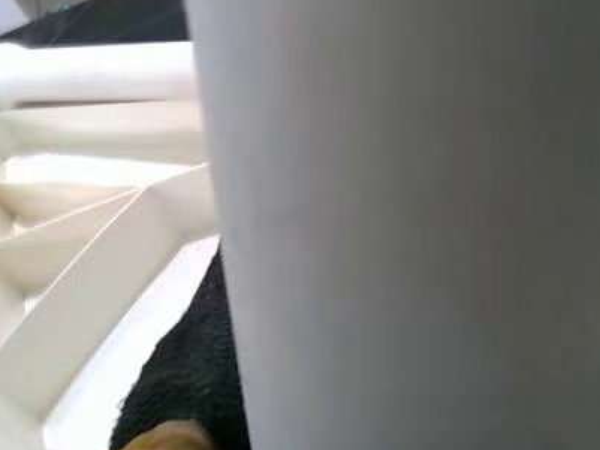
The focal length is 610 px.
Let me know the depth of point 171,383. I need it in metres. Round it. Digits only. 0.07
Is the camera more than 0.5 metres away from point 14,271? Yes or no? No.
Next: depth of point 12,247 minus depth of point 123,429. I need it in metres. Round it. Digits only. 0.24
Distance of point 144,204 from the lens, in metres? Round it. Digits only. 0.28
